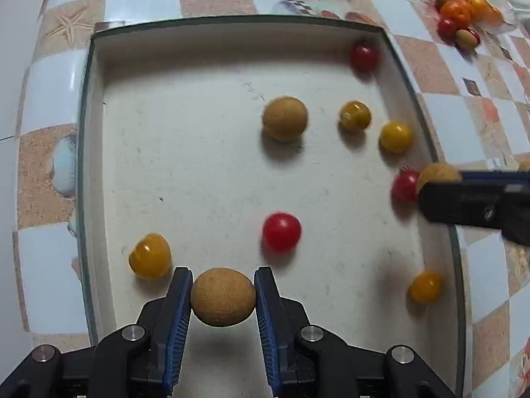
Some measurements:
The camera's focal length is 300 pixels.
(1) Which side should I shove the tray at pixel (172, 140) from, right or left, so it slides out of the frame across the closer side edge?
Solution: right
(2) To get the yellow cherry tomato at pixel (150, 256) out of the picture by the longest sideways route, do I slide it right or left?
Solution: right
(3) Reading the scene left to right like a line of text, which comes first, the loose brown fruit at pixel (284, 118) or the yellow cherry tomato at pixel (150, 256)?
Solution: the yellow cherry tomato
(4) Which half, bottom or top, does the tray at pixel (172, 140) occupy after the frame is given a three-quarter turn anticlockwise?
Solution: top
